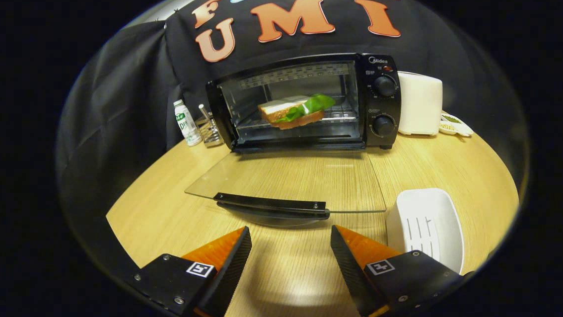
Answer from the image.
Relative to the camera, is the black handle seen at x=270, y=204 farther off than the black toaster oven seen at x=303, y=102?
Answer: no
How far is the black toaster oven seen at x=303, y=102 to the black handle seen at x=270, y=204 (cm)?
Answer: 17.6 cm
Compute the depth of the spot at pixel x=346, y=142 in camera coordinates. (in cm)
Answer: 24.0 cm
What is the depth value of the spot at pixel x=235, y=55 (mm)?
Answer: 600 mm
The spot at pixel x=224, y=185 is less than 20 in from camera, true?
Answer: yes
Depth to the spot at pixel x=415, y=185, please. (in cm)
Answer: 17.6 cm
